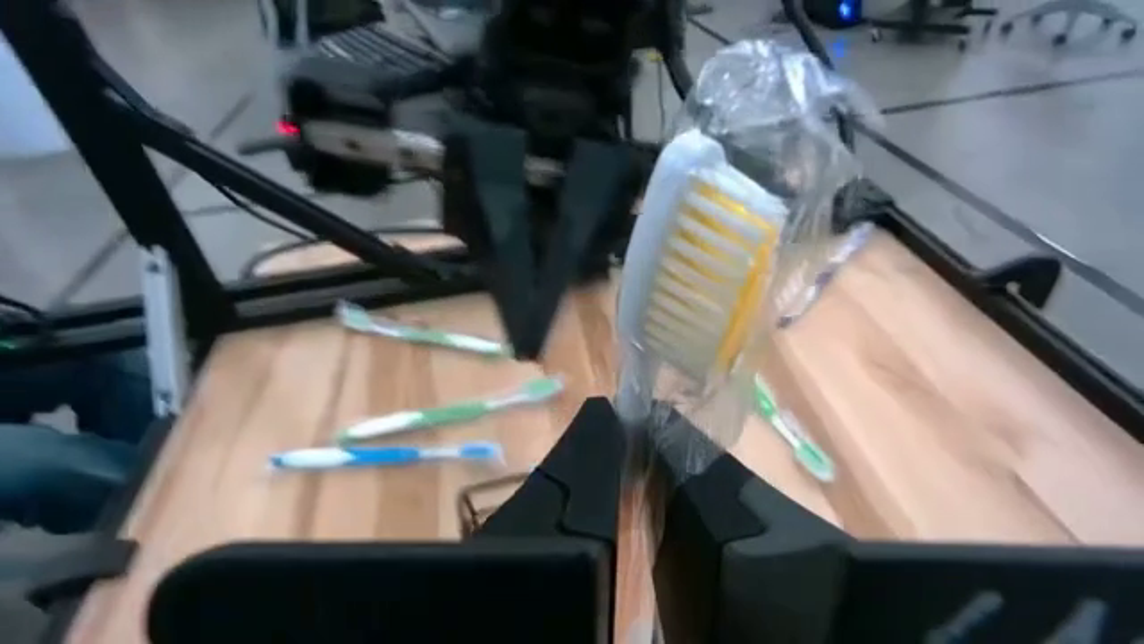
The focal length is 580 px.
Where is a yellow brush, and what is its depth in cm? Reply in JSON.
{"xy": [708, 224], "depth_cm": 8.0}
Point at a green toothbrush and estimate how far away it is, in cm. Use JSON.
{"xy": [812, 457], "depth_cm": 41.4}
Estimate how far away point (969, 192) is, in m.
2.355
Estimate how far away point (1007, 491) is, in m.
0.382
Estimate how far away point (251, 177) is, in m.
0.508
